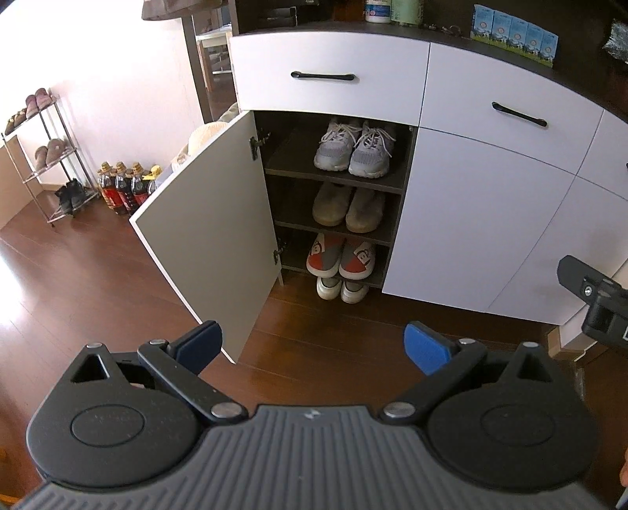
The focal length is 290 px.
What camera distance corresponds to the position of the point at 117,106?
3.185 ft

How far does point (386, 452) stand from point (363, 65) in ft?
1.88

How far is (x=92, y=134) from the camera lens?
1.12m

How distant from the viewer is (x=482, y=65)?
1.235 ft

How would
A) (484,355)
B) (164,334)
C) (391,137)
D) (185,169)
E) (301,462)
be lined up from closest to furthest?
(301,462) → (484,355) → (185,169) → (391,137) → (164,334)

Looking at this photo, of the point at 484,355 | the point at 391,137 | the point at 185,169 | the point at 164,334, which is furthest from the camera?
the point at 164,334

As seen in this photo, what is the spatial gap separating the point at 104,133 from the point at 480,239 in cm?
168.9

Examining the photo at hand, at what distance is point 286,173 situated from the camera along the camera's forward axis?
74.8cm

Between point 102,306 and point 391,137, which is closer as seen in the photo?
point 391,137

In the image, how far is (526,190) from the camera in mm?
532

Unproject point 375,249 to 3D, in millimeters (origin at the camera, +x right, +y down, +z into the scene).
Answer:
(205, -34, 1025)

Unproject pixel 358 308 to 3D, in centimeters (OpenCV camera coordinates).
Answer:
(15.9, 18.8, 111.2)

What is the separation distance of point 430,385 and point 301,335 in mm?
1008

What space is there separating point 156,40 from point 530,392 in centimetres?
123.6

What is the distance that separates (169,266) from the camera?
1.544 feet

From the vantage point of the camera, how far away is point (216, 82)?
8.377 feet

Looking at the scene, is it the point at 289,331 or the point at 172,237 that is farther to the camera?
the point at 289,331

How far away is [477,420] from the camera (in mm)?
51

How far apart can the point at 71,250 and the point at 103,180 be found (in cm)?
57.6

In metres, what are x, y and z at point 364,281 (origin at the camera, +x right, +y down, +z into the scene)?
(0.165, 0.076, 1.010)

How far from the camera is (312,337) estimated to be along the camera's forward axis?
104.1 cm

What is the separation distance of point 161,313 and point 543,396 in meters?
1.30

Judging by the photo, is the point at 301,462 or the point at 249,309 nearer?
the point at 301,462
